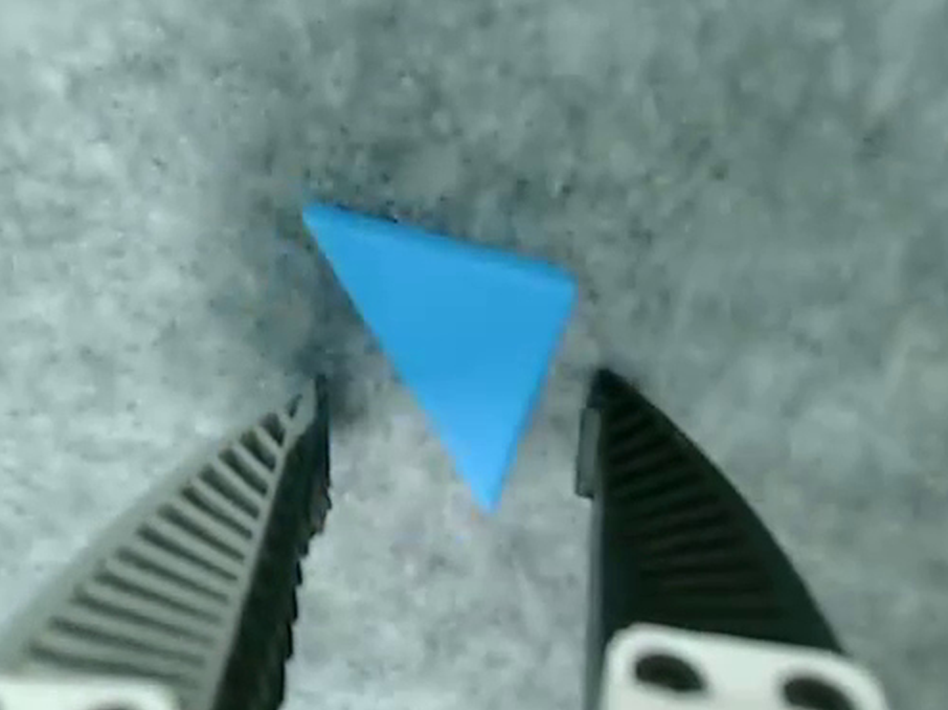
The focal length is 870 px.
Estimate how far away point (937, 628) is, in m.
0.149
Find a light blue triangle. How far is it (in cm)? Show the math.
Pixel: (460, 326)
Opposite edges: (393, 361), (549, 264)
Span in pixels = √((549 − 393)² + (361 − 264)²) = 184 px
Real span ≈ 2.5 cm
Depth = focal length × real span / span in pixels = 870 × 2.5 / 184 = 11.8 cm
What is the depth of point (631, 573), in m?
0.088
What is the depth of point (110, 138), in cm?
11.6
